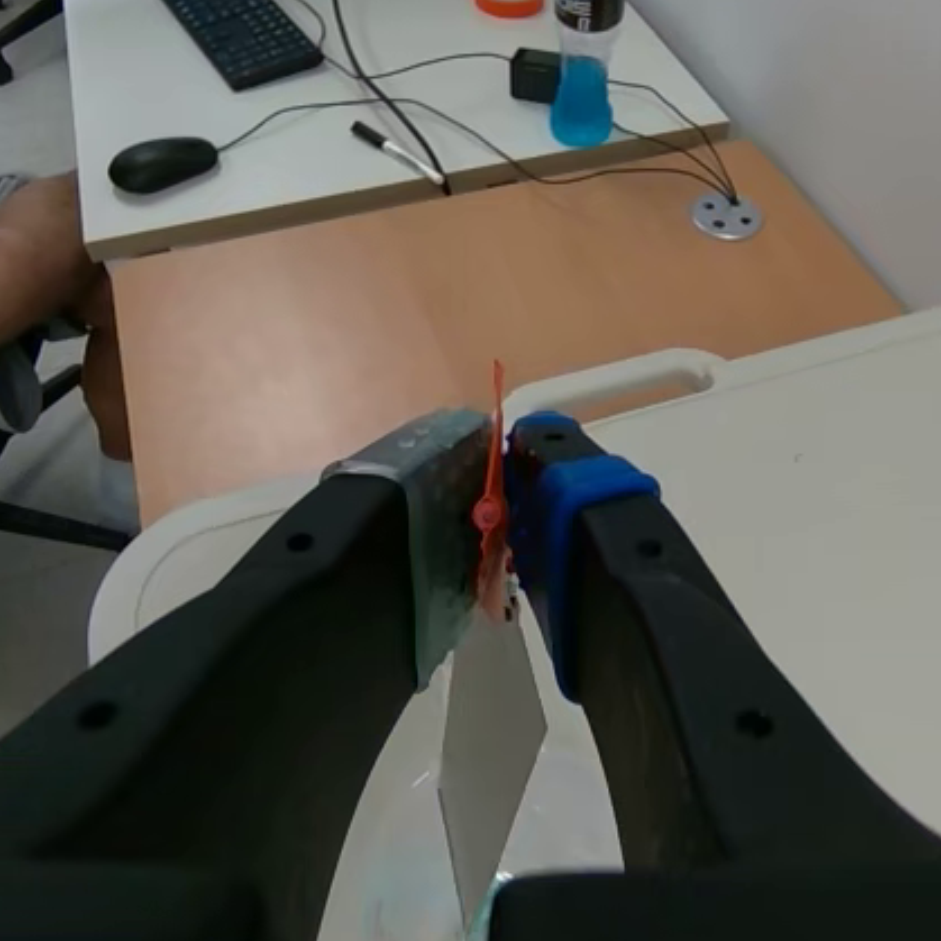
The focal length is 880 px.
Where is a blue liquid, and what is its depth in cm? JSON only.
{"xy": [580, 108], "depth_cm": 94.3}
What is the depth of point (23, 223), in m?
0.889
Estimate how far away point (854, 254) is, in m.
0.889
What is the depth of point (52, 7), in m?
2.164
